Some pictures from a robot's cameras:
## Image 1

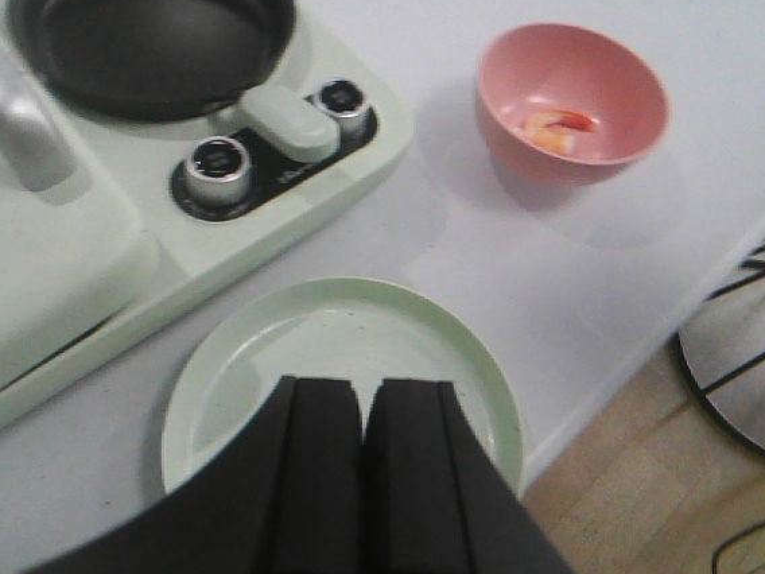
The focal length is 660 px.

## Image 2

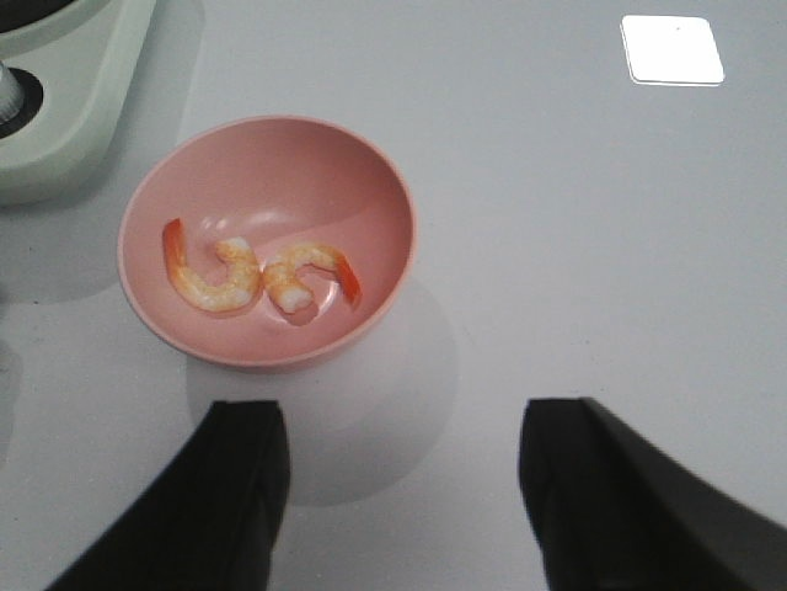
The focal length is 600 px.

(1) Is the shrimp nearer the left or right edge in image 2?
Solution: left
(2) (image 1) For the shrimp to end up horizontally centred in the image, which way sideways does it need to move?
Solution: left
